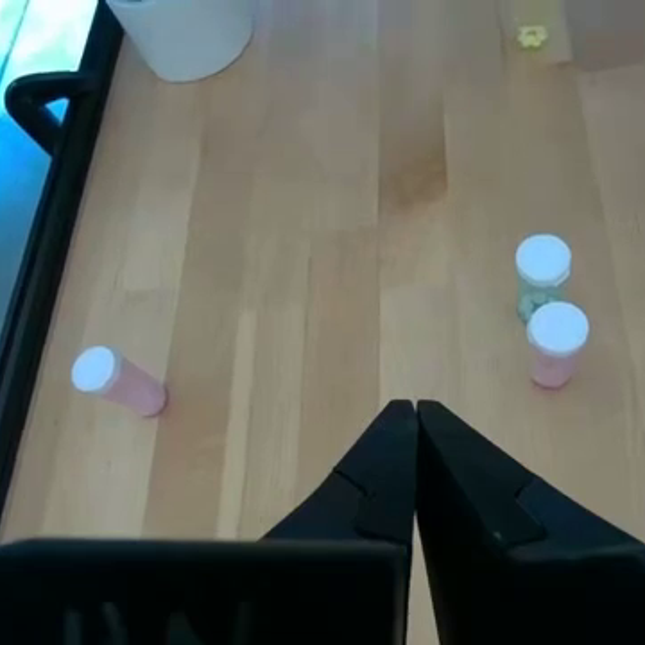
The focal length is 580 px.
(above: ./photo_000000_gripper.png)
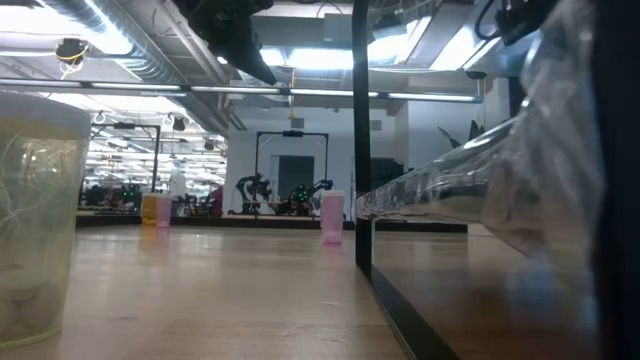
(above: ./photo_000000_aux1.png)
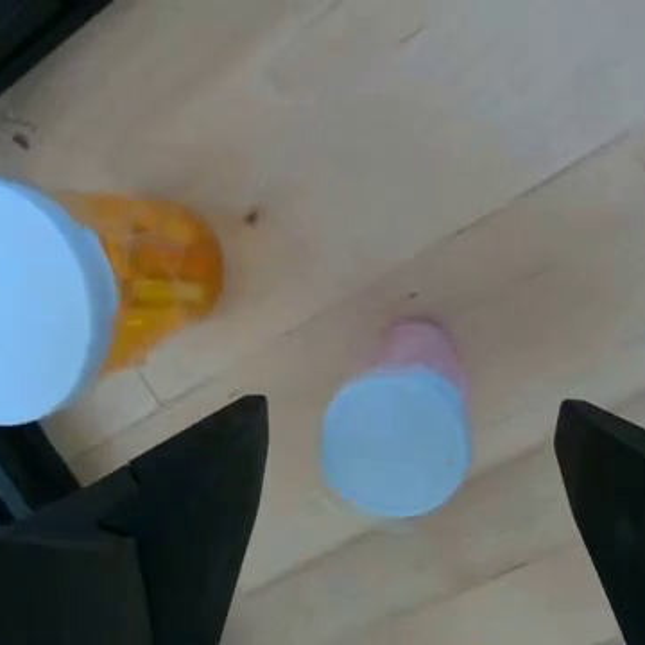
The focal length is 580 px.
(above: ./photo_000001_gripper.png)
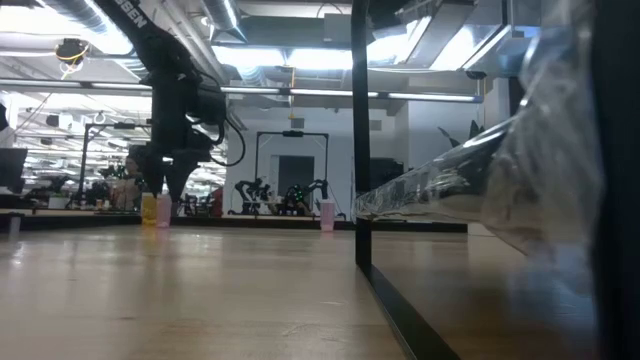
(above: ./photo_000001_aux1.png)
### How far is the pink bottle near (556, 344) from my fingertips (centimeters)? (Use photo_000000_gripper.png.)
17.7 cm

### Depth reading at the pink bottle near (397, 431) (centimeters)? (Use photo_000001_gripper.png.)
10.0 cm

